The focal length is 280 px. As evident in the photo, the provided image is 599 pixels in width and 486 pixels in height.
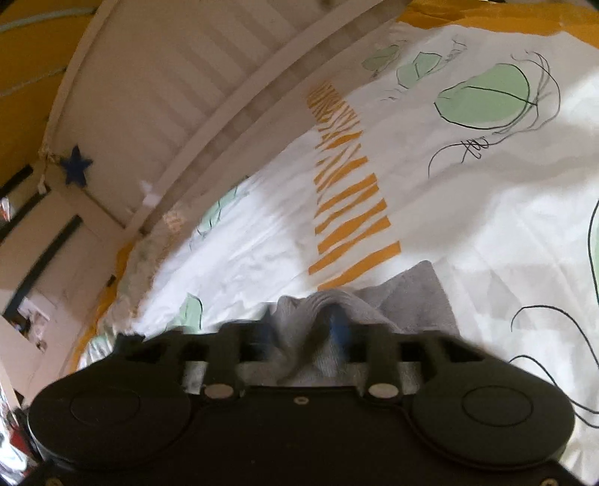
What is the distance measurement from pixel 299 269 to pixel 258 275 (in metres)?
0.087

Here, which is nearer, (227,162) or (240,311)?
(240,311)

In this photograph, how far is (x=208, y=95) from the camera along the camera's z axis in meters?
0.890

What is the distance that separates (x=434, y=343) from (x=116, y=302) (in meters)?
1.160

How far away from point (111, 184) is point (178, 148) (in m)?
0.469

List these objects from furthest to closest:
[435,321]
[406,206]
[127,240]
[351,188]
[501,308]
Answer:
[127,240]
[351,188]
[406,206]
[435,321]
[501,308]

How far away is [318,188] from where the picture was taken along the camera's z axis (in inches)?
15.59

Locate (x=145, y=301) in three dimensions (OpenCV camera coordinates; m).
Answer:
(-0.514, 0.183, 0.792)

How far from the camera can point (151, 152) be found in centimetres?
104.2

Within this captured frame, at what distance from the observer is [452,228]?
0.605 ft

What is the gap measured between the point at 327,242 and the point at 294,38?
2.571ft

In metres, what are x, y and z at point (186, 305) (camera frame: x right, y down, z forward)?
(-0.250, 0.128, 0.550)

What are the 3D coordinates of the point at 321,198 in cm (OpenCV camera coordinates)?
(2.4, -6.4, 37.2)

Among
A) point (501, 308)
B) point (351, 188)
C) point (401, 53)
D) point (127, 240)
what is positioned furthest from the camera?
point (127, 240)

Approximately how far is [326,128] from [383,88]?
150 mm

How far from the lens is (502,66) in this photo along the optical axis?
0.696 ft

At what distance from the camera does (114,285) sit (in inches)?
43.10

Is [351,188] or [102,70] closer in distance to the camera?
[351,188]

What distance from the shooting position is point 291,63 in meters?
0.775

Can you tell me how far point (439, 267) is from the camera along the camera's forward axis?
17.6 cm

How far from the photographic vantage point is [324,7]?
0.664 meters

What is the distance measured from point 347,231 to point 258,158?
0.568 m

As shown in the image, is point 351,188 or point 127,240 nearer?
point 351,188
